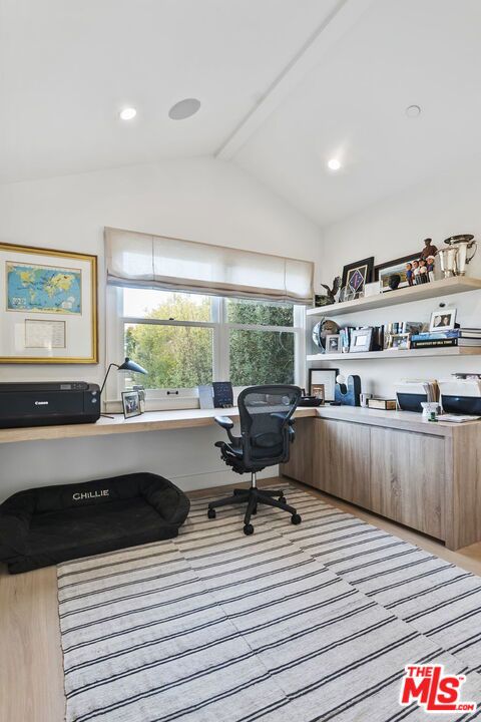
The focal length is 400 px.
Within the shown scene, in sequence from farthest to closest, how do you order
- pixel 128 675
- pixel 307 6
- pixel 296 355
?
pixel 296 355, pixel 307 6, pixel 128 675

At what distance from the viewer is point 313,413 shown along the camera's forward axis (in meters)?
3.44

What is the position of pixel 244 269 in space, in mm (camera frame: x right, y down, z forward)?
(33, -861, 3750)

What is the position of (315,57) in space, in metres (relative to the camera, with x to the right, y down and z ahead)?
(0.45, -1.82, 2.39)

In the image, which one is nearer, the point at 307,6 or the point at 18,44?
the point at 18,44

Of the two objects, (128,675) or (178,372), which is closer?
(128,675)

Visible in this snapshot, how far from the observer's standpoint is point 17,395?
2398 millimetres

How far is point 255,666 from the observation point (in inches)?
59.1

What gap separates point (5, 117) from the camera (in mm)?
2035

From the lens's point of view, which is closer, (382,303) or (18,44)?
(18,44)

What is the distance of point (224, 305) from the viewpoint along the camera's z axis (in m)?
3.74

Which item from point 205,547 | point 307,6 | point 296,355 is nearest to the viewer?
point 307,6

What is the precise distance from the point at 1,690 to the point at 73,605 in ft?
1.68

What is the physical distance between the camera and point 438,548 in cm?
245

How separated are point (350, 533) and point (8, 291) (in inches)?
114

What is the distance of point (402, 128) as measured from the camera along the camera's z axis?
277 cm

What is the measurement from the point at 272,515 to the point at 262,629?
129 centimetres

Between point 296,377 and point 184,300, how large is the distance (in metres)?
1.42

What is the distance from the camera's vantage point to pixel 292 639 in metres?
1.65

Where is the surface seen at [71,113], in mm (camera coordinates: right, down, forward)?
(-933, -1364, 2205)

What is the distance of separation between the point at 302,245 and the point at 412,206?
45.4 inches

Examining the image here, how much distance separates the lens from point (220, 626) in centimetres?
174

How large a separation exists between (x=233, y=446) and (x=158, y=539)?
0.81 meters
